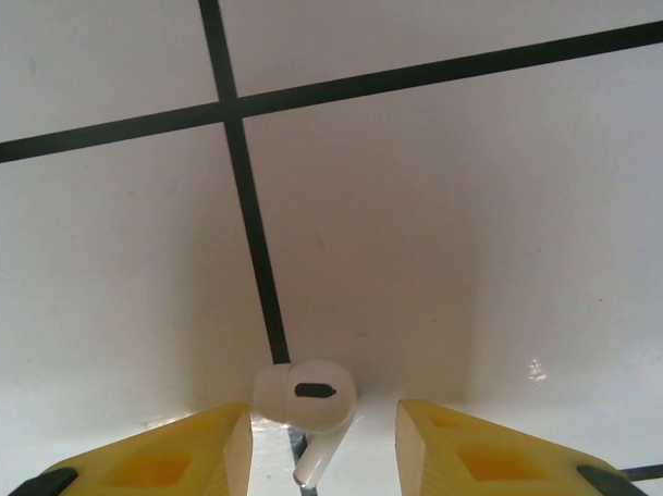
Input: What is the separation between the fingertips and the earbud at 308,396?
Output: 0.007 m away.
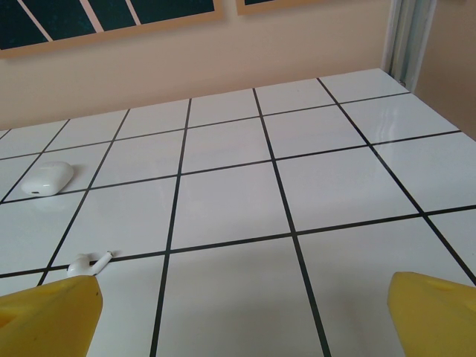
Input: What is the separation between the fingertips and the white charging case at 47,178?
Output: 0.299 m away.
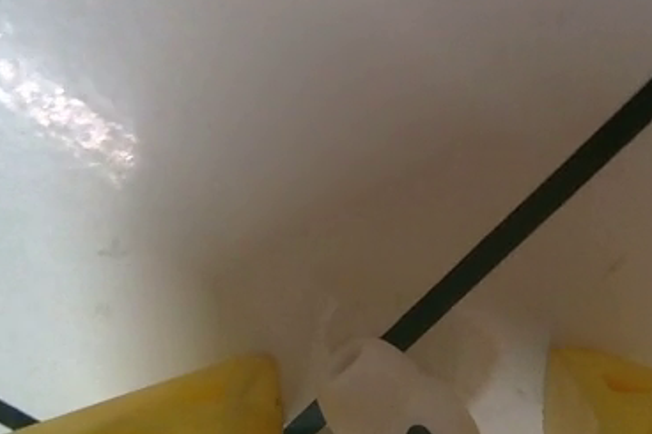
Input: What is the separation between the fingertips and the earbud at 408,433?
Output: 0.010 m away.
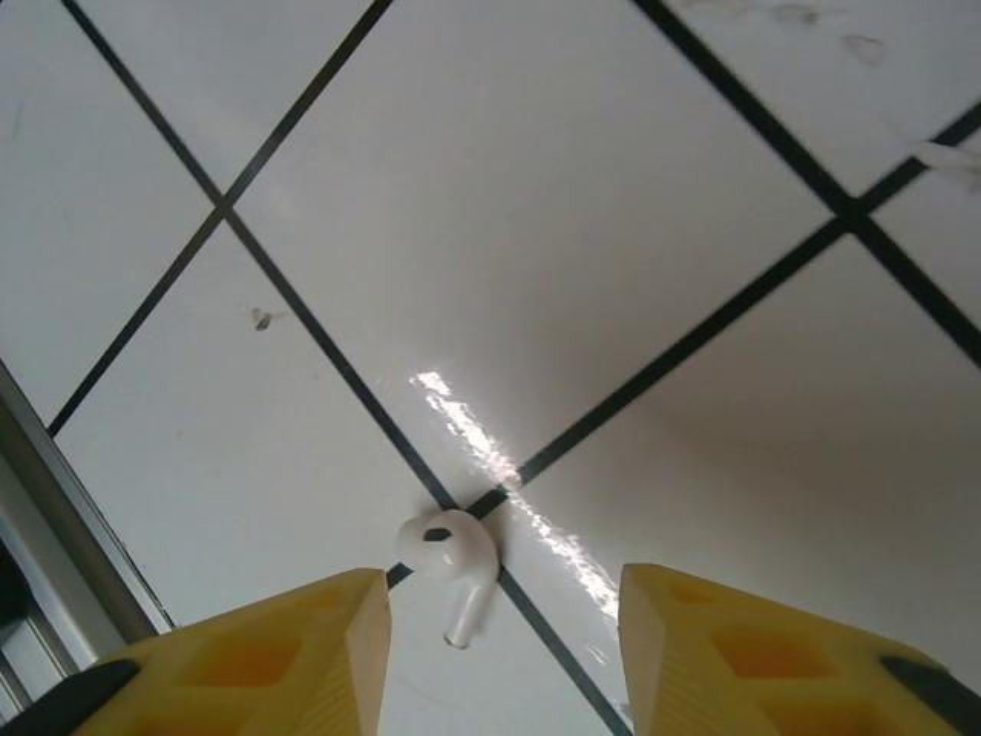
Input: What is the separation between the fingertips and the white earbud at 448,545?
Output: 0.034 m away.
